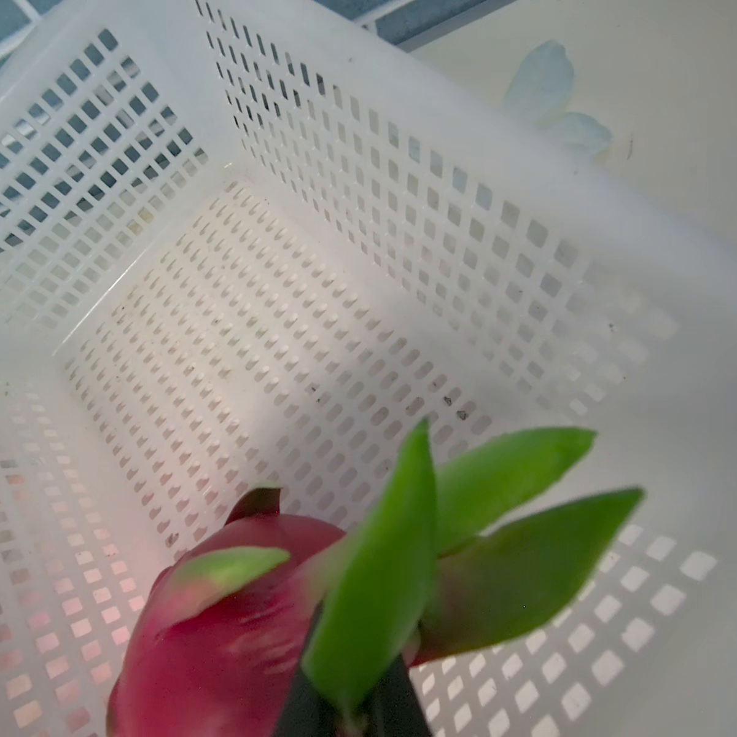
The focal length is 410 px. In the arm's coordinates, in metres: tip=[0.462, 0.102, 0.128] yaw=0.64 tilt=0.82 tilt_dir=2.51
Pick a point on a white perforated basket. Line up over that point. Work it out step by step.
White perforated basket: at (220, 252)
Going straight down, the gripper lands at: (410, 571)
Gap right in the image ≈ -0.117 m
Gap up in the image ≈ 0.178 m
Image right, in the arm's axes = (cos(yaw), sin(yaw)) = (cos(0.64), sin(0.64)) = (0.802, 0.597)
Image up, in the arm's axes = (-sin(yaw), cos(yaw)) = (-0.597, 0.802)
Move = gap right * image right + gap up * image up = -0.117 * (0.802, 0.597) + 0.178 * (-0.597, 0.802) = (-0.200, 0.073) m
Goal = tip + move = (0.462, 0.102) + (-0.200, 0.073) = (0.262, 0.175) m
Distance to move = sqrt((-0.200)^2 + 0.073^2) = 0.213 m
Lined up to begin with (within 0.02 m)? 0.213 >= 0.02, so no
